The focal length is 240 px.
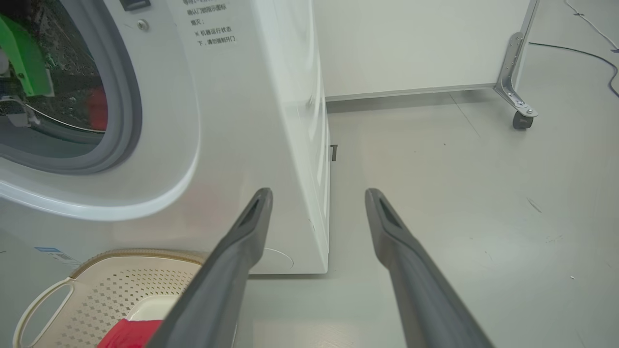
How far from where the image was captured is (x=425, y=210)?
52.8 centimetres

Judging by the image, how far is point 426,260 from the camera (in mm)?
70

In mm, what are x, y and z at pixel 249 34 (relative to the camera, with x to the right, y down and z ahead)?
(-40, -94, 158)

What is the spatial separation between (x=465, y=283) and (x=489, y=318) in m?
0.060

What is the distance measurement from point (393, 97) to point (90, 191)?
928 mm

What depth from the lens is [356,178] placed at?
2.066 ft

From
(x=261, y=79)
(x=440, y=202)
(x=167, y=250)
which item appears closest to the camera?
(x=261, y=79)

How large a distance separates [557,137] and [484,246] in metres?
0.459

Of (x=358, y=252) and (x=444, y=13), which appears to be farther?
(x=444, y=13)

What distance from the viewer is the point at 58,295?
0.348 metres

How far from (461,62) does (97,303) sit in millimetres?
1052

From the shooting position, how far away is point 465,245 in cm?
45.6

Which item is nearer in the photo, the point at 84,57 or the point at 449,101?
the point at 84,57

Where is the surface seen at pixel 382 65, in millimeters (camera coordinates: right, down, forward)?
(233, -342, 743)

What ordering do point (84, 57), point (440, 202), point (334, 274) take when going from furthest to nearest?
point (440, 202), point (334, 274), point (84, 57)

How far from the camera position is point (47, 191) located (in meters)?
0.332

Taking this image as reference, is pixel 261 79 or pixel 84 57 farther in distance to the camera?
pixel 84 57

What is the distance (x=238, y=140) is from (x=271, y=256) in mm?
230

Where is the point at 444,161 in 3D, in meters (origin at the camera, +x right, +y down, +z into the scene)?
(0.367, -0.033, 0.633)

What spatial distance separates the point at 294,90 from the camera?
24.0 cm

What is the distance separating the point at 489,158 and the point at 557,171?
146mm

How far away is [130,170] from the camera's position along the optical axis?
11.32 inches

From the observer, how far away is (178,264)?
376 mm
